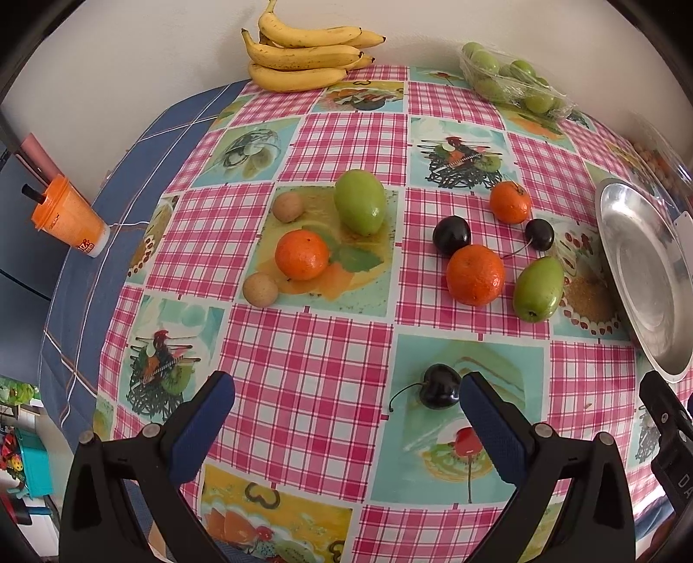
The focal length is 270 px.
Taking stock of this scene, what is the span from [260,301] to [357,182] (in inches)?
4.35

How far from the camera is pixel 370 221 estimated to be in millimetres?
185

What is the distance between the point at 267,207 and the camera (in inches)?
9.01

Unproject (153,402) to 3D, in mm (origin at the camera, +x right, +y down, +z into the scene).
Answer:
(-166, 91, 174)

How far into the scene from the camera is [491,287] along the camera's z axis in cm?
14.6

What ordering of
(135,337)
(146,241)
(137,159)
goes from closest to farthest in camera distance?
(135,337), (146,241), (137,159)

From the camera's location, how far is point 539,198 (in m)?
0.199

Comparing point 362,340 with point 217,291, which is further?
point 217,291

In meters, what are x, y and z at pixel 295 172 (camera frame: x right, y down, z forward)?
(-0.050, -0.125, 0.241)

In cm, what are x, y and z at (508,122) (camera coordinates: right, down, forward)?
(21.1, -22.7, 24.0)

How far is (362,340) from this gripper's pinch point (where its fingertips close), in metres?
0.047

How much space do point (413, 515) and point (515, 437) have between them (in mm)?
119

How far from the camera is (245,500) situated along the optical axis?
0.461 ft

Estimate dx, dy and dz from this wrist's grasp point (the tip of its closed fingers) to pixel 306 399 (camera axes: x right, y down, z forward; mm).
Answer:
(-25, 33, 35)

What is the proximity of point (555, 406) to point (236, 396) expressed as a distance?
0.233 metres

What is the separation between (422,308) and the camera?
0.585 ft

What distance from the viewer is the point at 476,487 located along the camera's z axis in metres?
0.127

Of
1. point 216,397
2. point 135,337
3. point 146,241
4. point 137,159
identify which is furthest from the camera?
point 137,159

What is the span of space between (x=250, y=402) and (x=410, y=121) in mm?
320

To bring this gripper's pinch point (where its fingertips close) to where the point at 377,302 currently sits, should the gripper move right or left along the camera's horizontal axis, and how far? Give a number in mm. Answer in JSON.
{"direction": "right", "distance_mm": 23}

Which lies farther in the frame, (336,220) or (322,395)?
(336,220)

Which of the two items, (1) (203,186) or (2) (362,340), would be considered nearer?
(2) (362,340)

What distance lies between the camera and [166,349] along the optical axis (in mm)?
191

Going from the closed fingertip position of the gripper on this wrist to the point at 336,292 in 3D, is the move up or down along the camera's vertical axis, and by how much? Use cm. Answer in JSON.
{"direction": "up", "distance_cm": 3.9}

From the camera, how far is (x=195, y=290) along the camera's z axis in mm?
207

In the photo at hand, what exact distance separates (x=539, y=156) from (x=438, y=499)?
35.2 centimetres

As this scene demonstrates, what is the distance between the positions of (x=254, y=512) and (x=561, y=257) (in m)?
0.321
